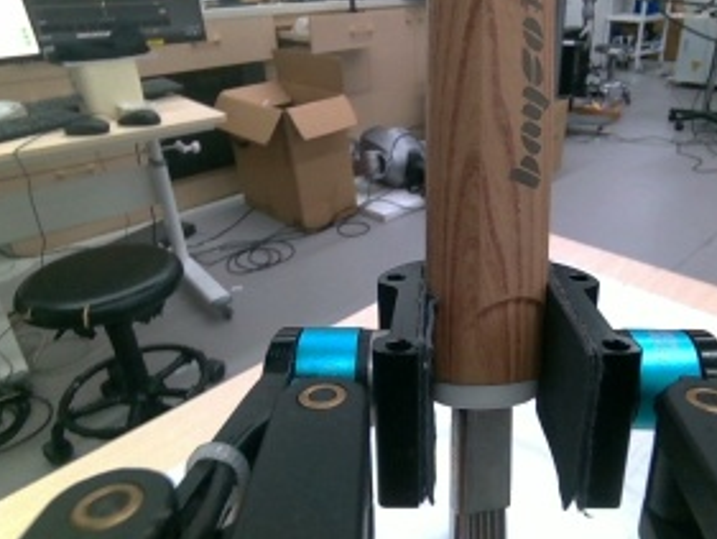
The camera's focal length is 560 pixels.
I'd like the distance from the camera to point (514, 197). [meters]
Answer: about 0.086 m
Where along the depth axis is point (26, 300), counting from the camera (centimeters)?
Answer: about 114.5 cm
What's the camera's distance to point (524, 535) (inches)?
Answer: about 13.6 in
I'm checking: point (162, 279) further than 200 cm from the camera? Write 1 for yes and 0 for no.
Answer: 0
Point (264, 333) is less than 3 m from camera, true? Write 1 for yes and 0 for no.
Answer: 1
